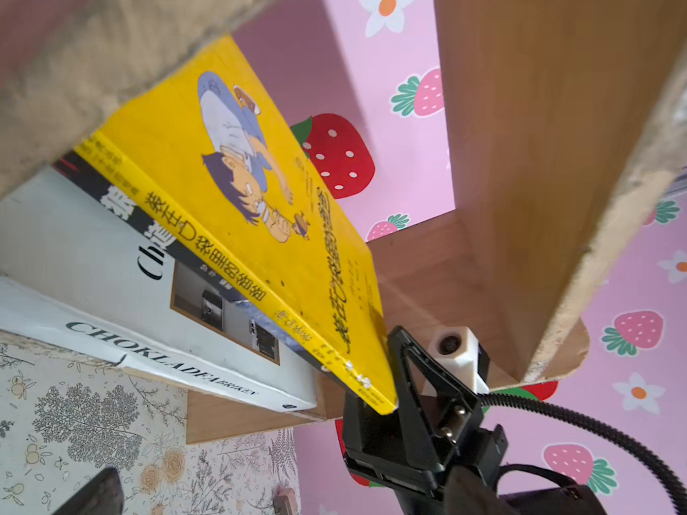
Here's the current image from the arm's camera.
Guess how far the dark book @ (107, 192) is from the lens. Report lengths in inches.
Close to 3.5 in.
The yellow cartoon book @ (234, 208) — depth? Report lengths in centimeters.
Estimated at 13.0 cm.
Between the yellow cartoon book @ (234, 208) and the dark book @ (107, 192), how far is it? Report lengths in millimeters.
Somewhere around 48 mm.
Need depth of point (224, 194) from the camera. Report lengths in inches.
It's about 5.0 in away.
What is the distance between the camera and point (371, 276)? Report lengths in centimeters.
Around 28.0 cm.
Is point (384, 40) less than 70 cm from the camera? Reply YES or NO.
YES
